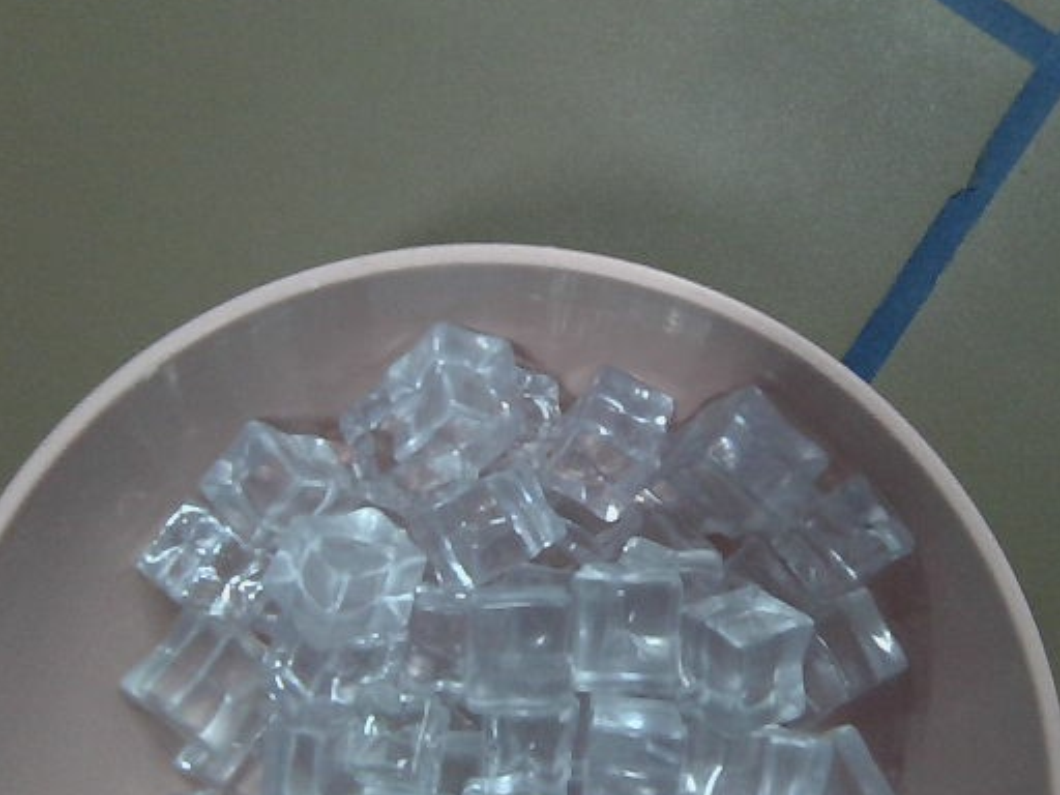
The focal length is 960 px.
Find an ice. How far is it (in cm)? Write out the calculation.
Position in the image: (744, 640)
Edge pixels: (747, 589), (747, 731)
Size in the image = 731 − 589 = 142 px
Actual size ≈ 3.0 cm
Distance = focal length × actual size / size in the image = 960 × 3.0 / 142 = 20.3 cm
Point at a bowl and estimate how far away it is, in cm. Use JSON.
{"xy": [63, 771], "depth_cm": 19.7}
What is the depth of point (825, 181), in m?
0.262
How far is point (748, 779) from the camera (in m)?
0.198
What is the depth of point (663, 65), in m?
0.261
